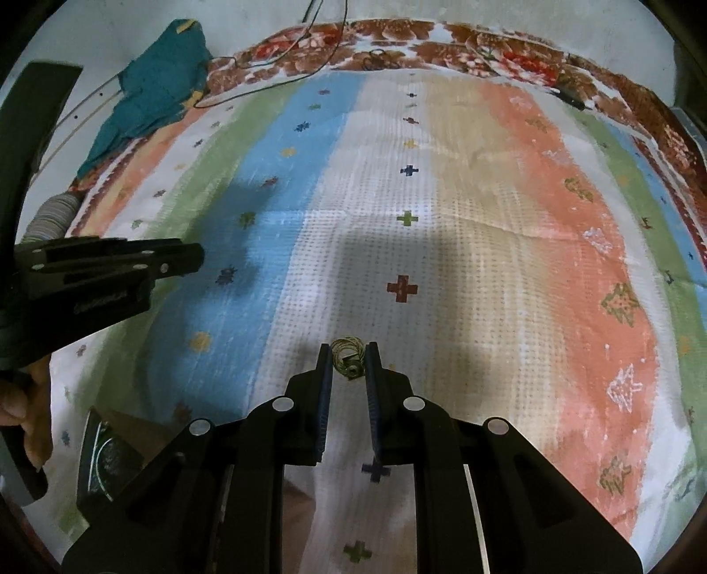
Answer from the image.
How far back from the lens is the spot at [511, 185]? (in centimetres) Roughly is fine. 21cm
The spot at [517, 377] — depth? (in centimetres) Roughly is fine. 14cm
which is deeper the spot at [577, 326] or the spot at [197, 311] the spot at [197, 311]
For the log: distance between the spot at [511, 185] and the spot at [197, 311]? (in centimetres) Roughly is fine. 30cm
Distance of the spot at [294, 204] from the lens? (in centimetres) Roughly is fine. 23cm
